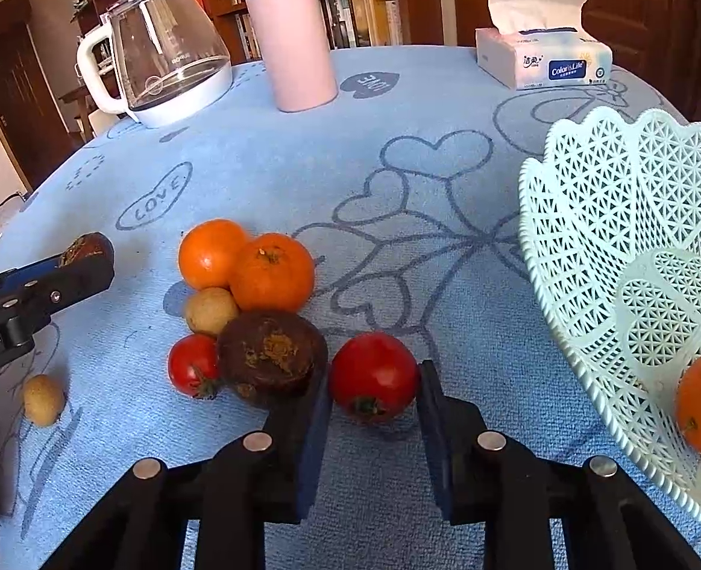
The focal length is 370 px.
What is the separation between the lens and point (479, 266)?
0.167 metres

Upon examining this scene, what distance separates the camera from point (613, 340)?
0.128 metres

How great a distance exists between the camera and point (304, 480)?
0.076 metres

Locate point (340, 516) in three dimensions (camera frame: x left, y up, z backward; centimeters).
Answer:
(0.5, -7.9, -10.9)

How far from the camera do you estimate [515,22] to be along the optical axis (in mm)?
275

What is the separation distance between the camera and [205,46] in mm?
368

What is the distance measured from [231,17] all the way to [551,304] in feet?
5.213

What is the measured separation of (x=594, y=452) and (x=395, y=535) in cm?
7.6

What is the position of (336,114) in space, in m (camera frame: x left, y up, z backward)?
(0.014, 0.149, -0.303)

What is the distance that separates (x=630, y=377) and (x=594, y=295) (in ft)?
0.131

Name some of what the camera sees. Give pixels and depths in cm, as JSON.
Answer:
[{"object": "tan fruit", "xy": [210, 309], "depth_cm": 15.7}, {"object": "dark fruit", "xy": [272, 355], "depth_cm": 12.9}, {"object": "small tomato", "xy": [191, 367], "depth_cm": 13.8}, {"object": "pale green lattice basket", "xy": [616, 198], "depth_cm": 15.3}, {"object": "red tomato", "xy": [373, 376], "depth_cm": 11.2}]

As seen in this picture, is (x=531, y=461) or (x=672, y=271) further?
(x=672, y=271)

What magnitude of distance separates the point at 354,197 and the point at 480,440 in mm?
169

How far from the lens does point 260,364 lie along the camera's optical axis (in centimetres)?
12.8

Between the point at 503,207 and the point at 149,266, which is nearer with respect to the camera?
the point at 503,207

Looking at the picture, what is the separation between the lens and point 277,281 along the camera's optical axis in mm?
151

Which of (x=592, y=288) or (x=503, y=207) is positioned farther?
(x=503, y=207)

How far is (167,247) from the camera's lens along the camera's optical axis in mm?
224
